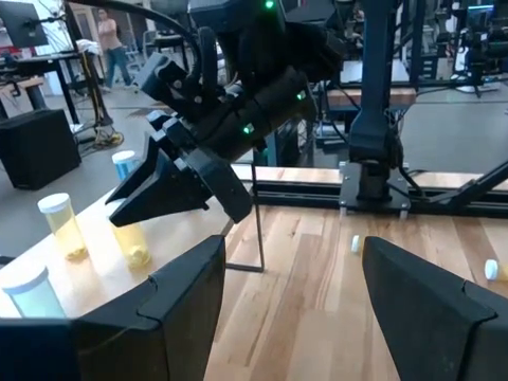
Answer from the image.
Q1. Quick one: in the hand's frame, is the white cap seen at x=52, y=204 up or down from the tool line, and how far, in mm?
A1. 62 millimetres down

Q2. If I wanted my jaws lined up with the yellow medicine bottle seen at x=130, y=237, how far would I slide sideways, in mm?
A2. 136 millimetres left

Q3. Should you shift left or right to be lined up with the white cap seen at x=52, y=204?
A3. left

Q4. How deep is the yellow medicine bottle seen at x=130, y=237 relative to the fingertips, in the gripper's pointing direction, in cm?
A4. about 17.9 centimetres

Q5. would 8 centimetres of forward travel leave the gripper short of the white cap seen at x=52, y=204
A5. yes

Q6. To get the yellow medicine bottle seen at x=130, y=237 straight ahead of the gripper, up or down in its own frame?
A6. down

